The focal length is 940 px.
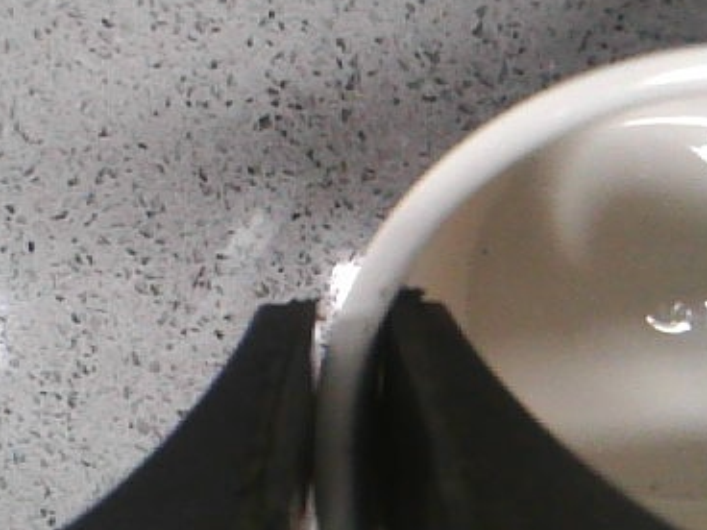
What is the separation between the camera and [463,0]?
183 millimetres

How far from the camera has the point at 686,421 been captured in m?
0.183

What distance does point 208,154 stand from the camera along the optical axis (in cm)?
20.2

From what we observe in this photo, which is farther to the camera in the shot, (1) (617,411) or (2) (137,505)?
(1) (617,411)

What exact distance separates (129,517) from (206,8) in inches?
5.61

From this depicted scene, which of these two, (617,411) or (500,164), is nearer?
(500,164)

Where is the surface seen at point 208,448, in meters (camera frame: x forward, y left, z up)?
(0.086, 0.013, -0.016)

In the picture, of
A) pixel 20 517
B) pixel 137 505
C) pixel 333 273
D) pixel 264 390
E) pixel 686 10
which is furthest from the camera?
pixel 20 517

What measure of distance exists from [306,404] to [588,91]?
0.047 meters

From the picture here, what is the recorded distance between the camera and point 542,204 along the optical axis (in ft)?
0.590

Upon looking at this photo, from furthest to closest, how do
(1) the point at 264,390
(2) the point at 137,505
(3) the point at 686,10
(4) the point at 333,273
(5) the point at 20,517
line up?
1. (5) the point at 20,517
2. (4) the point at 333,273
3. (3) the point at 686,10
4. (1) the point at 264,390
5. (2) the point at 137,505

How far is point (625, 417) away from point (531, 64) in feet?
0.231

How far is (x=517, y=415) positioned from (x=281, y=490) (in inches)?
0.94

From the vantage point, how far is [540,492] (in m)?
0.078

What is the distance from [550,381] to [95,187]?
0.106 m

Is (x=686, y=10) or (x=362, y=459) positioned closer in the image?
(x=362, y=459)

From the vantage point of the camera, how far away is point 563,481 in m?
0.080

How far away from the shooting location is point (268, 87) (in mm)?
196

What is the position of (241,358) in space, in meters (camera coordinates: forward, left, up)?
(0.105, 0.012, -0.010)

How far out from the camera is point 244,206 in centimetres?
20.2

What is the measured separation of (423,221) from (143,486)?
0.045 meters

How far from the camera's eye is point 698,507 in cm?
18.0

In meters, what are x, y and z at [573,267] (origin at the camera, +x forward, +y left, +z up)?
(0.184, -0.042, 0.000)
